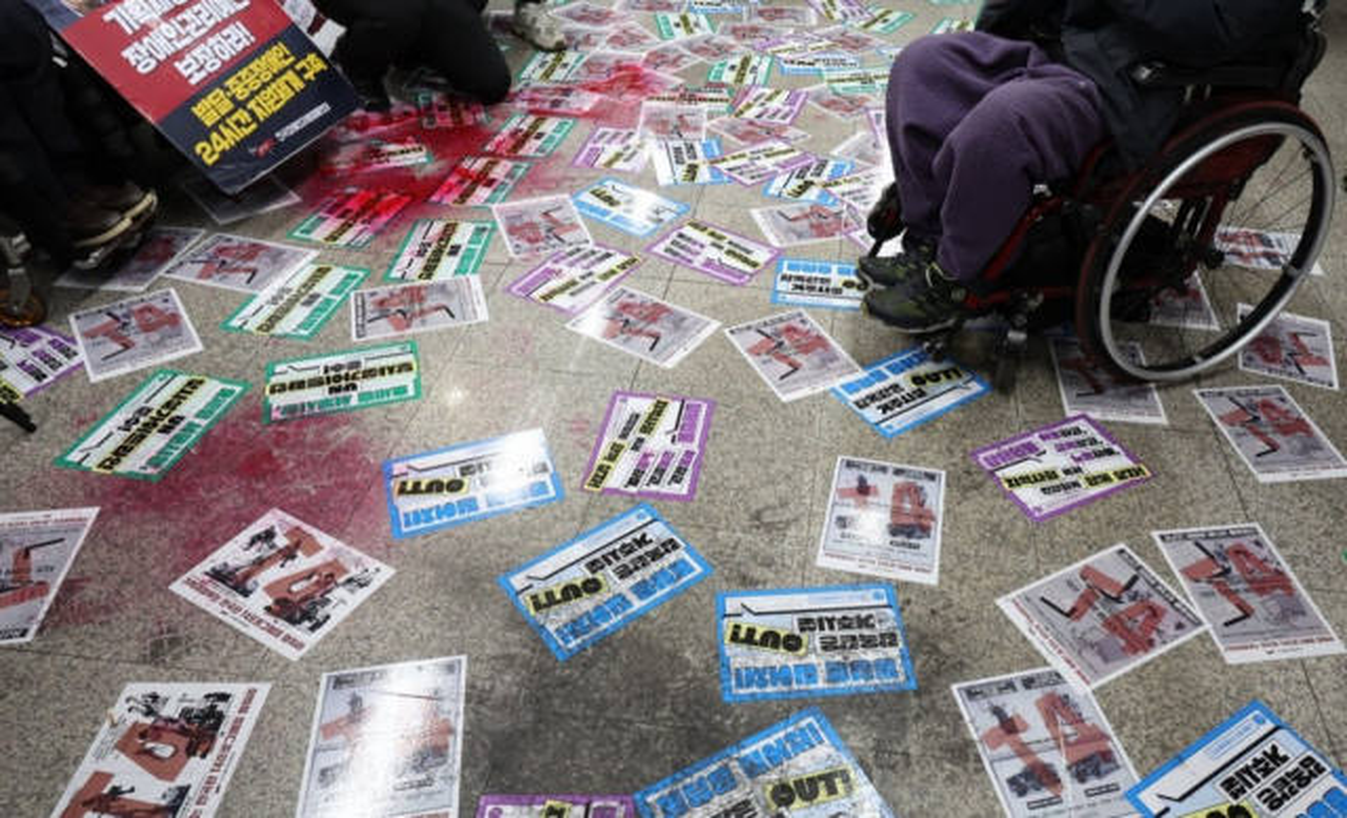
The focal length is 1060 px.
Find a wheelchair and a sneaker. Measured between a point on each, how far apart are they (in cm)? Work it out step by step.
Wheelchair: at (1167, 230), depth ~ 212.0 cm
Sneaker: at (918, 301), depth ~ 203.9 cm
Gap across the image ~ 53.9 cm
Depth gap = 212.0 - 203.9 = 8.1 cm
Straight-line distance = sqrt(gap across the image**2 + depth gap**2) = sqrt(53.9**2 + 8.1**2) = 54.5 cm
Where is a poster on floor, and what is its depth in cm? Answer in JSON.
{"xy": [283, 583], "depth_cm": 174.6}
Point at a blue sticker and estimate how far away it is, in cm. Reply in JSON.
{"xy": [605, 579], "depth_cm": 174.6}
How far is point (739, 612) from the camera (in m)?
1.698
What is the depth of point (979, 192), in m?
1.805
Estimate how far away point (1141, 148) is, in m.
1.742
